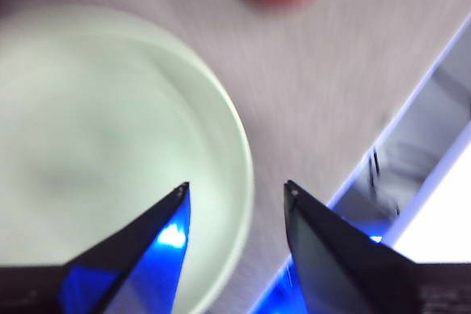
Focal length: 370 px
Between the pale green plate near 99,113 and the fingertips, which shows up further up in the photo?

In the photo, the pale green plate near 99,113 appears further up.

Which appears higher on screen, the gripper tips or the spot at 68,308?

In the image, the gripper tips appear higher than the spot at 68,308.

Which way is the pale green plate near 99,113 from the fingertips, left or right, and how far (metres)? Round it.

Just about 0.09 m left.

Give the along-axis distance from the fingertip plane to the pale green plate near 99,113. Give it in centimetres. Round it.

12 cm ahead.

